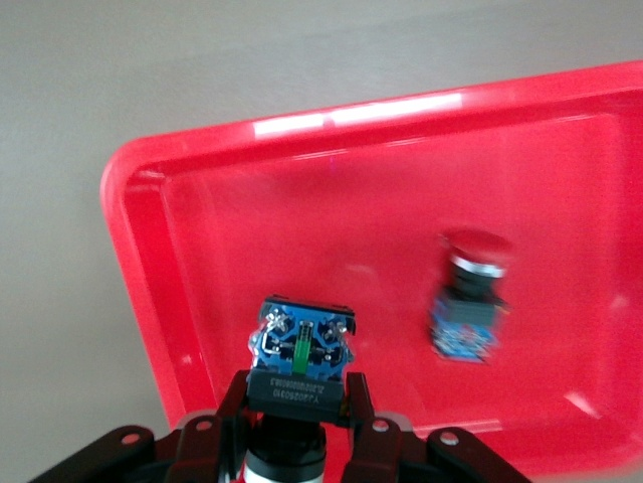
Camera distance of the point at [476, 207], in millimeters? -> Somewhere near 244 millimeters.
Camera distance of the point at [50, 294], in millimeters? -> Somewhere near 267 millimeters.
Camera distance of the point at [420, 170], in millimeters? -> Somewhere near 238 millimeters.
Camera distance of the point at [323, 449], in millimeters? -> Somewhere near 134 millimeters.
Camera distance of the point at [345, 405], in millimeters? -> Somewhere near 133 millimeters.
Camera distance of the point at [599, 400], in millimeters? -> Somewhere near 279 millimeters.
